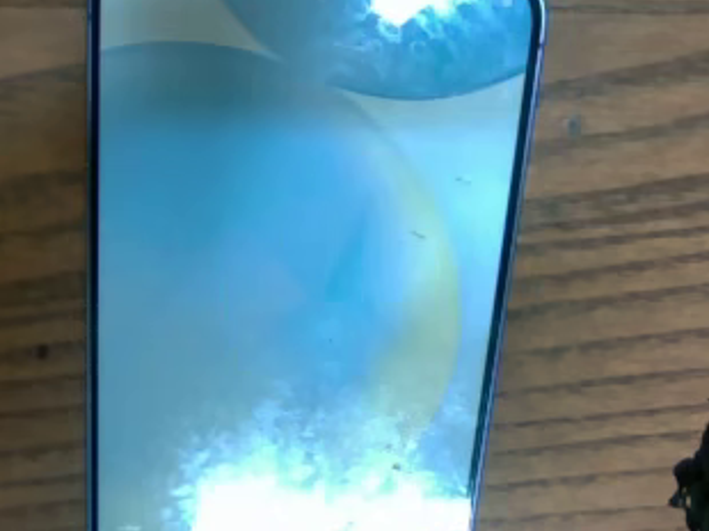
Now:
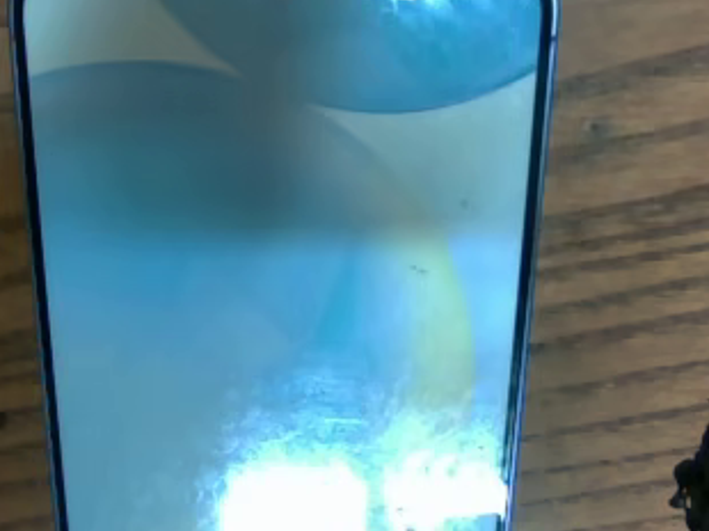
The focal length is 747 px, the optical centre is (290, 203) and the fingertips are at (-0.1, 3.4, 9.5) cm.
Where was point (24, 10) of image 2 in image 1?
out of view
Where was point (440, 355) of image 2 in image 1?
[432, 315]
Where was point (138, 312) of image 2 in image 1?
[177, 262]
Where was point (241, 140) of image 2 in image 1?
[276, 116]
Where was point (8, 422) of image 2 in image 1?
[49, 354]
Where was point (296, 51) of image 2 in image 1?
[328, 42]
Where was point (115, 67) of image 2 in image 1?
[174, 46]
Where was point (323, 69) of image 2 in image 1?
[349, 59]
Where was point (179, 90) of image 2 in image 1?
[227, 69]
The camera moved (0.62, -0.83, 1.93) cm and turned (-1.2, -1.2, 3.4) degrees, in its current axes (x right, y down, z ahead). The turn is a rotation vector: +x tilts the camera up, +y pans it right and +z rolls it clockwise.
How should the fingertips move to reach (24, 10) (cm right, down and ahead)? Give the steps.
Match in image 1: out of view, so can't triangulate
Estimated depth ≈ 10.2 cm
Right of the camera = (x - centre x) * depth / focal length = (24 - 290) * 10.2 / 747 = -3.6 cm
Down from the camera = (y - centre y) * depth / focal length = (10 - 203) * 10.2 / 747 = -2.6 cm
Offset = (right, down, depth) - fingertips = (-3.6, -2.6, 10.2) - (-0.1, 3.4, 9.5) = (-3.5, -6.0, 0.7) cm
Would closing now pinch that exact spot? no
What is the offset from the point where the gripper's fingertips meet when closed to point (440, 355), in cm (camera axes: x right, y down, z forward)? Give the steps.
Match in image 1: (432, 315)
Lens distortion: small
Corrected for the turn = (432, 315) rotated by (1.2, 1.2, -3.4) degrees = (454, 290)
Disparity in y = 290 - 355 = -65 px
Pixels from centre = 290 - 203 = 87 px
Depth = (focal length * move down - pixels from centre * move ahead) / disparity = (747 * (-0.83) - 87 * 1.93) / (-65) = (-620.01 - 167.91) / (-65) = -787.92 / (-65) = 12.1 cm
Right of the camera = (x - centre x) * depth / focal length = (440 - 290) * 12.1 / 747 = 2.4 cm
Down from the camera = (y - centre y) * depth / focal length = (355 - 203) * 12.1 / 747 = 2.5 cm
Offset = (right, down, depth) - fingertips = (2.4, 2.5, 12.1) - (-0.1, 3.4, 9.5) = (2.5, -0.9, 2.6) cm
Would closing now pinch that exact spot? no
